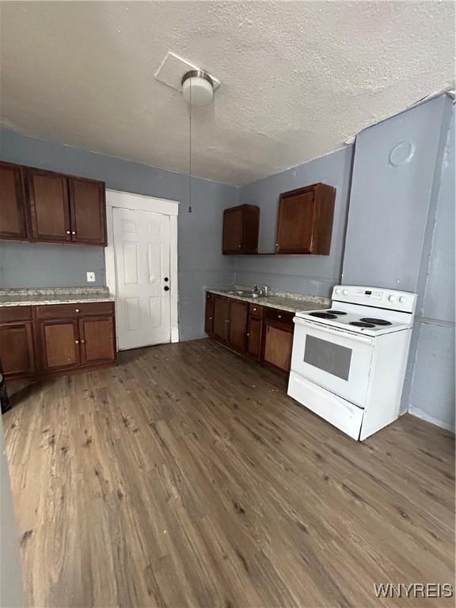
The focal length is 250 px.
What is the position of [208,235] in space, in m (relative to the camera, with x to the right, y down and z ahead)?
(-0.32, -1.14, 4.18)

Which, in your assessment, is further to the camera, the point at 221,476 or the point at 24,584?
the point at 221,476

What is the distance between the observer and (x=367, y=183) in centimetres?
244

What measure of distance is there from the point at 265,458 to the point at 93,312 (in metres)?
2.34

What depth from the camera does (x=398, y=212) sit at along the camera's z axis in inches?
87.3

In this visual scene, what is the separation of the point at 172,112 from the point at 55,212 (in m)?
1.64

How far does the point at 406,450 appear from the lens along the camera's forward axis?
6.31 ft

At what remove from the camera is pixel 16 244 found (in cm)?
282

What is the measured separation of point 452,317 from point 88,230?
3.71m

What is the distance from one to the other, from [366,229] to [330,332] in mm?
1142

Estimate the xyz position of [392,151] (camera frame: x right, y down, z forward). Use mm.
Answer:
(1453, -1348, 2221)

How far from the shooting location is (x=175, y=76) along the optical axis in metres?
1.78

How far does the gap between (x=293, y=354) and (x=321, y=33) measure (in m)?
2.31

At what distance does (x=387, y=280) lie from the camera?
2324 mm

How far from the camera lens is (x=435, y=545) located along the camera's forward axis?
4.20 feet

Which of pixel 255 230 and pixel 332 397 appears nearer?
pixel 332 397

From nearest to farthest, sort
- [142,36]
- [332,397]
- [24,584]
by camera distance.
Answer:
[24,584] < [142,36] < [332,397]

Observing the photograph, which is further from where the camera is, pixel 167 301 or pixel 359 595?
pixel 167 301

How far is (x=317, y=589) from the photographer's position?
1.08m

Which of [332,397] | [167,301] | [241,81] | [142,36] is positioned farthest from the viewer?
[167,301]

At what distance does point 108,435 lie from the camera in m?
1.94

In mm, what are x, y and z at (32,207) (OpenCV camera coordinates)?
(-2034, -1011, 2617)

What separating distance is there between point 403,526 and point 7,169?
4185 mm
